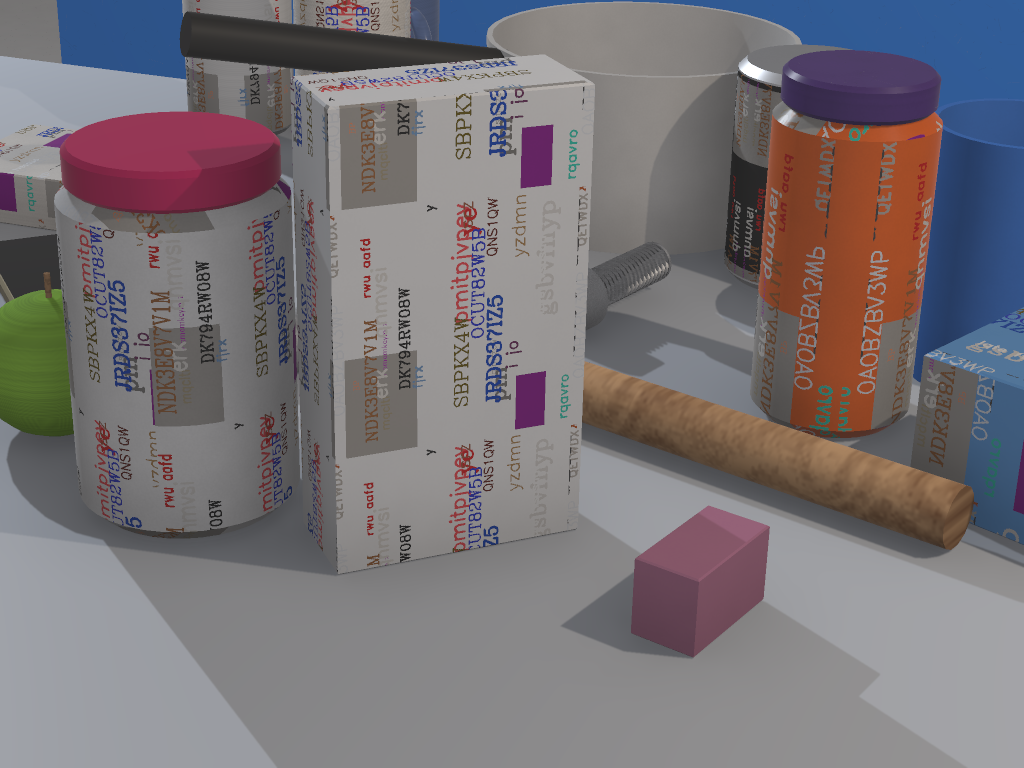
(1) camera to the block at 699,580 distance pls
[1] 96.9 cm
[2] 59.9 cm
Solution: 2
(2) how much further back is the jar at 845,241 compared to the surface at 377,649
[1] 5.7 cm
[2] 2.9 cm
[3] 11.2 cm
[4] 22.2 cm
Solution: 3
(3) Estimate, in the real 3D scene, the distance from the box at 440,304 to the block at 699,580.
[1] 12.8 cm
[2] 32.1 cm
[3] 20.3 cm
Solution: 1
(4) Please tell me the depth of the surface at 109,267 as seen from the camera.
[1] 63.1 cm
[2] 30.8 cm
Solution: 1
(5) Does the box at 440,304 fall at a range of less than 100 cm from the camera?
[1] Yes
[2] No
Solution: 1
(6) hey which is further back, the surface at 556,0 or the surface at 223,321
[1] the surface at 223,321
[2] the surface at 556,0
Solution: 2
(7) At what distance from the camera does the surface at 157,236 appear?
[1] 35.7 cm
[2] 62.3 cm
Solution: 2
